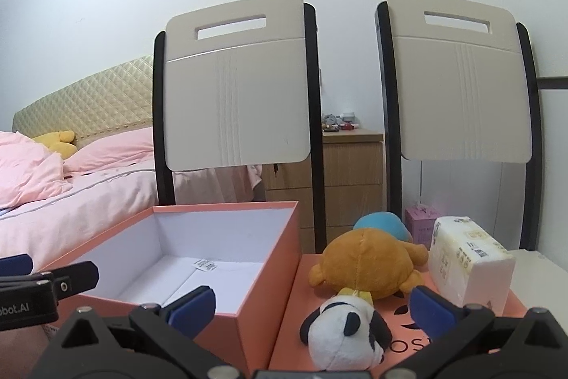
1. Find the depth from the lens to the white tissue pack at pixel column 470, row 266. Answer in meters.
0.251 meters
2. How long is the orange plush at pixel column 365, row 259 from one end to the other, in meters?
0.118 meters
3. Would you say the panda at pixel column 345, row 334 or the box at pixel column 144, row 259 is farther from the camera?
the box
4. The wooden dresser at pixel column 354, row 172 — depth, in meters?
0.956 meters
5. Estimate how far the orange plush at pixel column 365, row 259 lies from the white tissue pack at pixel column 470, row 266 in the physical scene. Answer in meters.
0.111 meters
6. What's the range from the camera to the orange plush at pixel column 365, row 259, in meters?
0.312 meters
